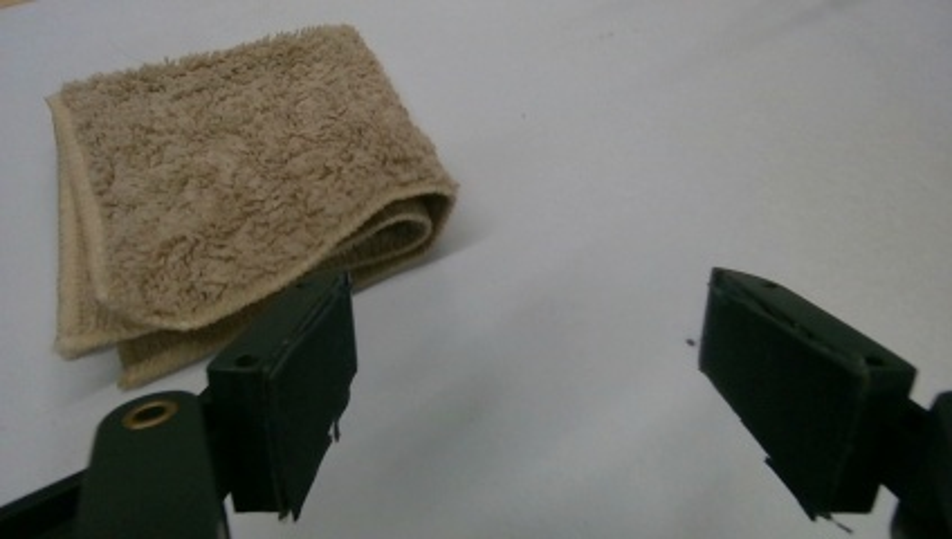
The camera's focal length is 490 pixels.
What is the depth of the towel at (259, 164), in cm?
16.4
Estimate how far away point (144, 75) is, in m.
0.20
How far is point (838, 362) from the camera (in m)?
0.07
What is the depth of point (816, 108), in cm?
23.2
